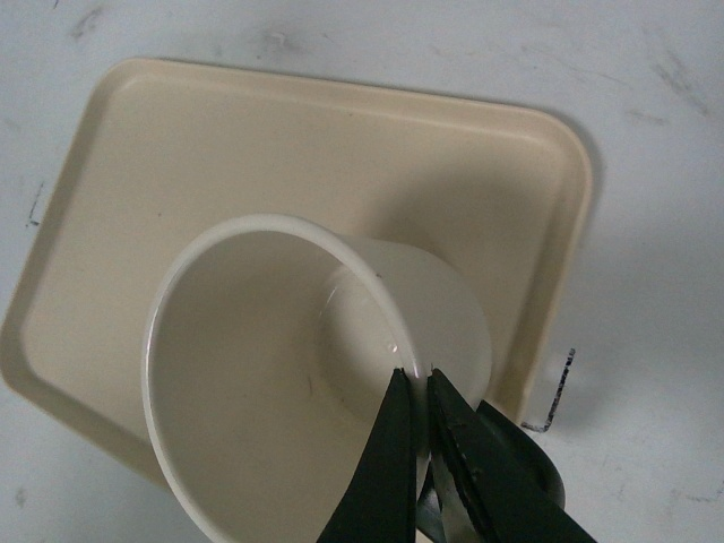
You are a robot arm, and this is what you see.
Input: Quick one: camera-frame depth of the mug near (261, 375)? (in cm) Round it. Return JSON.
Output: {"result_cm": 16}
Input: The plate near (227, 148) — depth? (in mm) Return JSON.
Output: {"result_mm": 254}
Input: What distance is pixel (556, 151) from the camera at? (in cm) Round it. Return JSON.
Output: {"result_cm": 19}
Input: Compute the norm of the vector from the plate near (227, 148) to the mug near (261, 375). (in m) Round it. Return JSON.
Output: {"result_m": 0.15}
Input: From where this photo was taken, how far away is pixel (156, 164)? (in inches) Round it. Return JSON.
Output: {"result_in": 11}
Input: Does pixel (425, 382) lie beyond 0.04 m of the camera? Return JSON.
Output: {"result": true}
